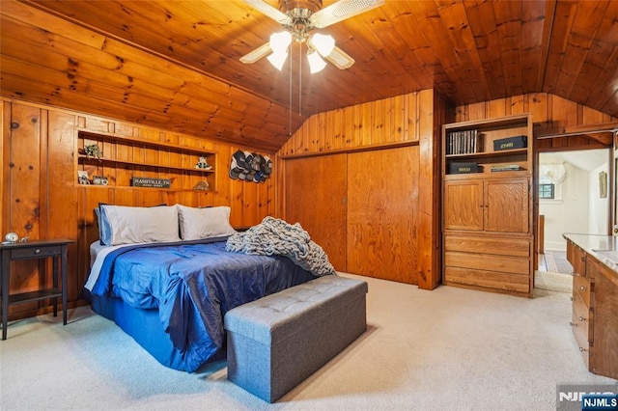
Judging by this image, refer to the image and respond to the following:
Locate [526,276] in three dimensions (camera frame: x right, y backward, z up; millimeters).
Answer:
(2296, -3168, -748)

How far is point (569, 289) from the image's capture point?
3439 mm

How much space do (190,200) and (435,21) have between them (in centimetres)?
318

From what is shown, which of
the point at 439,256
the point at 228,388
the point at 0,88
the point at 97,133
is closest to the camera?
the point at 228,388

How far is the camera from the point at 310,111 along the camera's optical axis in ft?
14.4

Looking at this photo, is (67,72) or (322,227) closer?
(67,72)

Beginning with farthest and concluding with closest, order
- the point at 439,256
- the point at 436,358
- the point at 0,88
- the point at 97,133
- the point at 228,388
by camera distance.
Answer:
the point at 439,256 > the point at 97,133 > the point at 0,88 > the point at 436,358 > the point at 228,388

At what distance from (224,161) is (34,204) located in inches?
81.4

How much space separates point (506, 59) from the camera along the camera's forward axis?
2.73 meters

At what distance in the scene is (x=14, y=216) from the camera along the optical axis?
252 centimetres

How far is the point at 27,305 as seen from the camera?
2580 millimetres

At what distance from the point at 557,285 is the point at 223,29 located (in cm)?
453

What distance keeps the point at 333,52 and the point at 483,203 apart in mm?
2449

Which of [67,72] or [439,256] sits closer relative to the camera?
[67,72]

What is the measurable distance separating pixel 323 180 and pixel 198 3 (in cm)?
288

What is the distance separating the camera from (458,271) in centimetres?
358

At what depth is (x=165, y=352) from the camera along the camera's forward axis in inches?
72.6

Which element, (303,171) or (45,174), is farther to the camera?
(303,171)

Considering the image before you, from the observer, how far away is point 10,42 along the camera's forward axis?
2.11 meters

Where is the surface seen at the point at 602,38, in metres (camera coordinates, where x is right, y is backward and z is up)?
(2.02, -2.07, 1.15)

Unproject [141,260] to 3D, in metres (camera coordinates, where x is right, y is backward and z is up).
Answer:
(-1.17, -2.10, -0.38)

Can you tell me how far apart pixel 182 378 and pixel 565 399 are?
2047mm

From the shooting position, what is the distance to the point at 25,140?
258 centimetres
